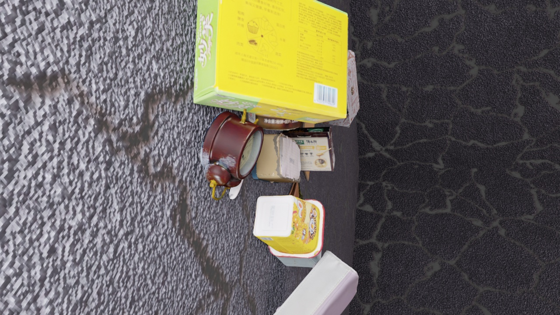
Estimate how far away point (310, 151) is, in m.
0.897
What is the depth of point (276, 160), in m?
0.749
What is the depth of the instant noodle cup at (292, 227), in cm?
76.2
